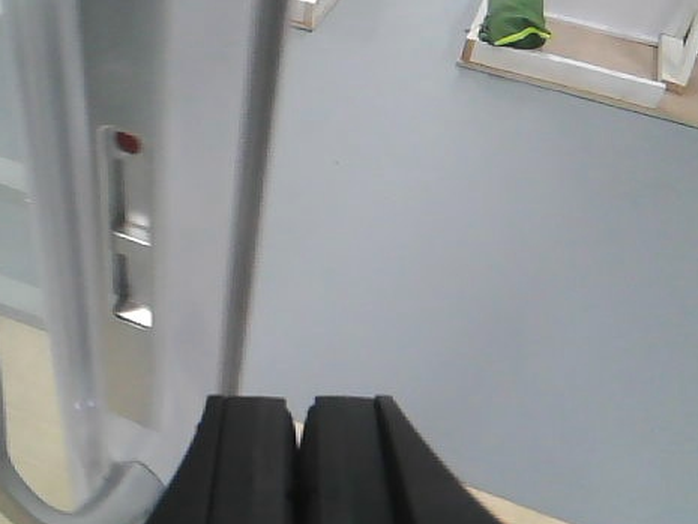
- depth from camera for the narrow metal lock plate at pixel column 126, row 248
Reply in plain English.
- The range from the camera to the narrow metal lock plate at pixel column 126, row 248 is 27.3 centimeters.
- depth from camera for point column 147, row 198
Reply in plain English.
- The range from the camera to point column 147, row 198 is 26.5 centimeters.
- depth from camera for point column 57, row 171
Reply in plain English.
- The range from the camera to point column 57, row 171 is 26.3 centimeters.
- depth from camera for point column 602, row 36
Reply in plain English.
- The range from the camera to point column 602, row 36 is 277.5 centimeters.
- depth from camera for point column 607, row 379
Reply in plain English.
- The range from the camera to point column 607, row 379 is 152.2 centimeters.
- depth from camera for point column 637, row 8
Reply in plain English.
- The range from the camera to point column 637, row 8 is 274.4 centimeters.
